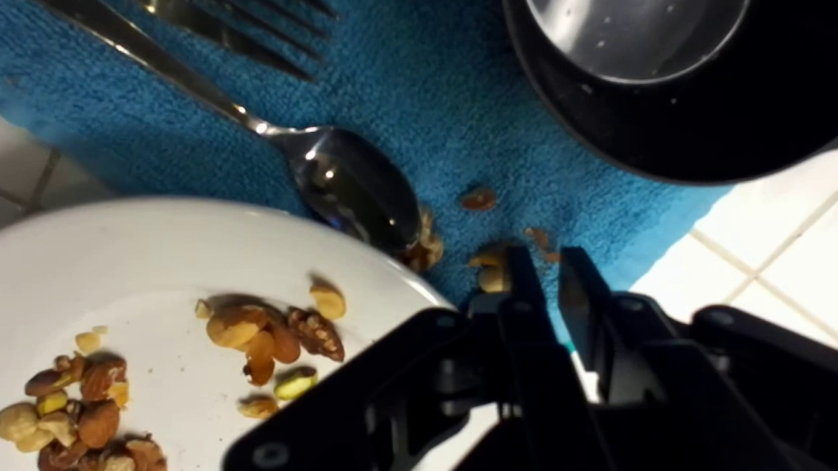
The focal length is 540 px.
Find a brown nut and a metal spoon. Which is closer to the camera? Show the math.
Brown nut: at (100, 421), depth ≈ 19.2 cm
Metal spoon: at (355, 190), depth ≈ 16.8 cm
Comparison: 16.8 < 19.2
Answer: metal spoon
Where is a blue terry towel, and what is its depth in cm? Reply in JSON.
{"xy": [424, 86], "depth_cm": 16.0}
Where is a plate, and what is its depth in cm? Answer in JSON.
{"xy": [109, 263], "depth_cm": 16.3}
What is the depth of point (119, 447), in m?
0.203
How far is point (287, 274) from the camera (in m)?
0.171
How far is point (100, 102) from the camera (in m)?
0.153
